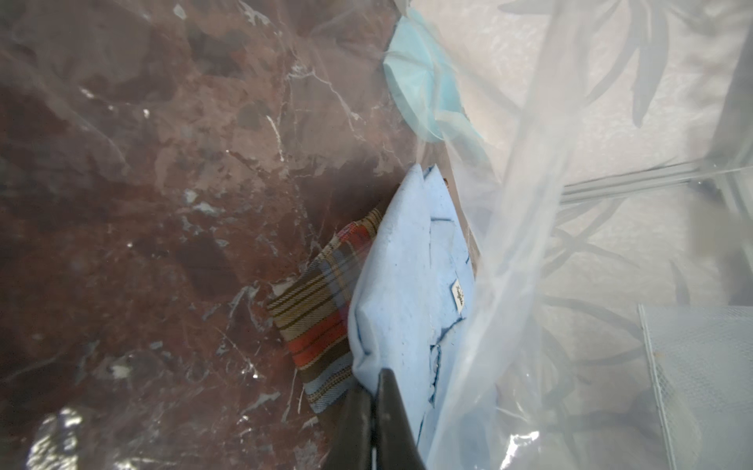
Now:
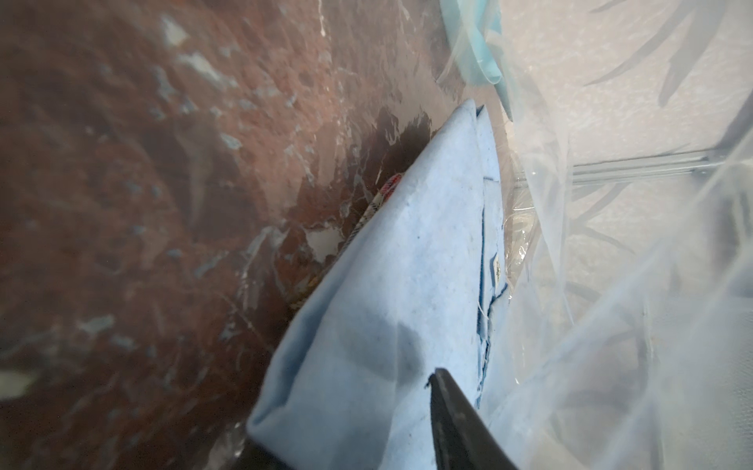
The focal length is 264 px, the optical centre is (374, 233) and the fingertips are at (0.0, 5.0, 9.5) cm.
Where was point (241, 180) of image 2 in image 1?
[228, 262]
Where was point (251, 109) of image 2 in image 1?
[233, 221]
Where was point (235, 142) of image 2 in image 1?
[224, 242]
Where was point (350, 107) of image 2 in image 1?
[305, 198]
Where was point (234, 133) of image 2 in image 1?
[223, 237]
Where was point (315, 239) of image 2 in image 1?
[279, 290]
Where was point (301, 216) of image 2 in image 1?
[268, 276]
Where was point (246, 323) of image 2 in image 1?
[232, 344]
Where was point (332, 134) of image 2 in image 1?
[291, 220]
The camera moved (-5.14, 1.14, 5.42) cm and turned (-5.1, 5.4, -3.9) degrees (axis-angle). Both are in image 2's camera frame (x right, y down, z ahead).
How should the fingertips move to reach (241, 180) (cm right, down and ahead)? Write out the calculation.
Same point in image 1: (228, 262)
Lens distortion: small
Corrected for the turn = (228, 262) rotated by (5.1, -5.4, 3.9) degrees = (193, 228)
Shift in x = 193 − 241 = -48 px
Pixels from centre = 193 − 374 = -181 px
Depth = (focal length × move right − pixels from centre × move ahead) / shift = (264 × (-5.14) − (-181) × 5.42) / (-48) = (-1356.96 − (-981.02)) / (-48) = -375.94 / (-48) = 7.8 cm
Right of the camera = (x − centre x) × depth / focal length = (241 − 374) × 7.8 / 264 = -3.9 cm
Down from the camera = (y − centre y) × depth / focal length = (180 − 233) × 7.8 / 264 = -1.6 cm
Offset = (right, down, depth) − fingertips = (-3.9, -1.6, 7.8) − (0.0, 5.0, 9.5) = (-3.9, -6.6, -1.7) cm
Would the fingertips close on that exact spot? no
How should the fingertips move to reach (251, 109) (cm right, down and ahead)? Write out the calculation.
Same point in image 1: (233, 221)
Lens distortion: small, but non-square pixels can throw off triangulation
Depth by eye ≈ 8.1 cm
Right of the camera ≈ -3.8 cm
Down from the camera ≈ -3.6 cm
Offset = (right, down, depth) − fingertips = (-3.8, -3.6, 8.1) − (0.0, 5.0, 9.5) = (-3.8, -8.6, -1.4) cm
Would the fingertips close on that exact spot? no
